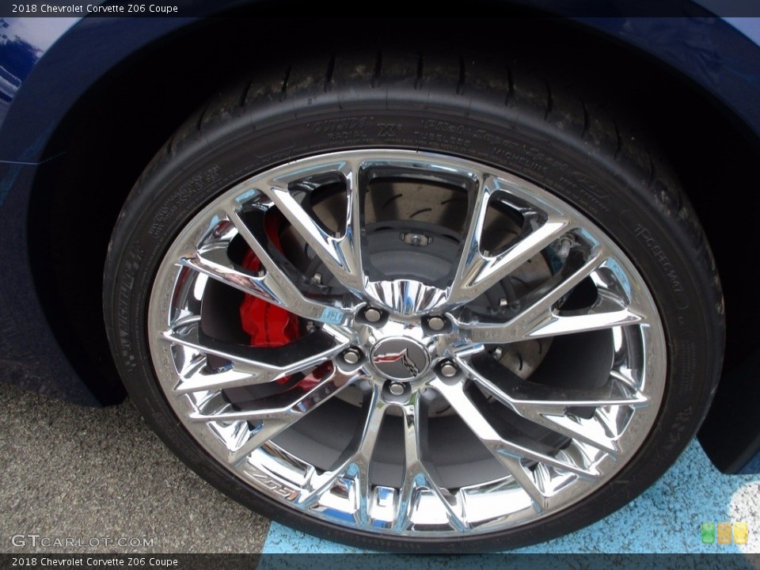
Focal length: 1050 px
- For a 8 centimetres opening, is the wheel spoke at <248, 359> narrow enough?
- Yep.
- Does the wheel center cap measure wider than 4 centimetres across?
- Yep.
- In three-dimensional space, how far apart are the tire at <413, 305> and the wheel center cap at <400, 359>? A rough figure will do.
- About 6 centimetres.
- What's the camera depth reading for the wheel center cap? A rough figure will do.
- About 109 centimetres.
